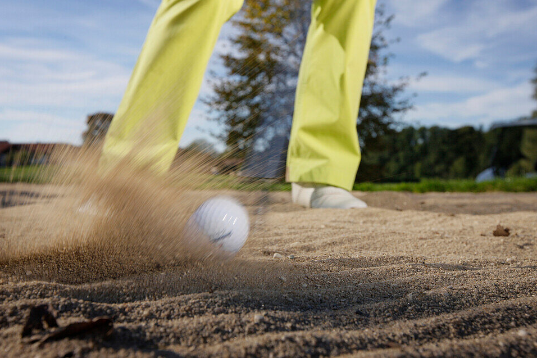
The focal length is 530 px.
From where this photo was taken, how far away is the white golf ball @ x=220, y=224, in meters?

0.382 m

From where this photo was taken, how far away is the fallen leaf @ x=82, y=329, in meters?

0.265 m

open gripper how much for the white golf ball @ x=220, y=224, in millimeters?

44 mm

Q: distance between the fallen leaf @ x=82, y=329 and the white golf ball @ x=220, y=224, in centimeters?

13.7 cm

